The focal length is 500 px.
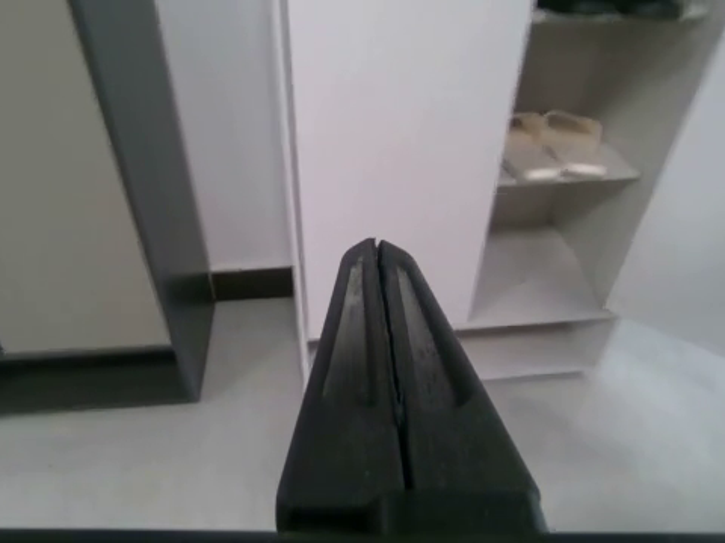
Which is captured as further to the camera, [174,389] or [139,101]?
[174,389]

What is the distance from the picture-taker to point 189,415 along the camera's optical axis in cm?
68.5

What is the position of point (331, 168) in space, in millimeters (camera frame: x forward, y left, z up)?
(498, 33, 103)

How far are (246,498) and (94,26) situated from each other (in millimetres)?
531

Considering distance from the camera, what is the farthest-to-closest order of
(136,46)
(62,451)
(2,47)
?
(62,451), (136,46), (2,47)

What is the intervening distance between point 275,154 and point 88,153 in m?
0.32

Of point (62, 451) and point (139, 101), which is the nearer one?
point (139, 101)

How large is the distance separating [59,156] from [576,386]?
729 millimetres

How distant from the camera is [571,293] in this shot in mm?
724

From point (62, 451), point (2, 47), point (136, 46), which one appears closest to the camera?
point (2, 47)

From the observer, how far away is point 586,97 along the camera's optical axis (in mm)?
730

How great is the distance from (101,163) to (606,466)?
2.297 feet

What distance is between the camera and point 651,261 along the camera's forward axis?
0.62 metres

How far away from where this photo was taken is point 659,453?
0.68 meters

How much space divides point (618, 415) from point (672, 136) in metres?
0.39

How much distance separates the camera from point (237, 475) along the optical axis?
0.62 metres

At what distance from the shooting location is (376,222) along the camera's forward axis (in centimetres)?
54.7

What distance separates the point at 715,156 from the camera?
20.86 inches

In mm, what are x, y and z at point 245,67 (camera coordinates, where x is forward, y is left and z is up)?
(653, 157, 270)

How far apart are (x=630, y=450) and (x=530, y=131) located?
1.468 feet

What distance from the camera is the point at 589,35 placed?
69.1cm

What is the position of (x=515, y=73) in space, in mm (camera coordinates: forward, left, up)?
(471, -141, 184)
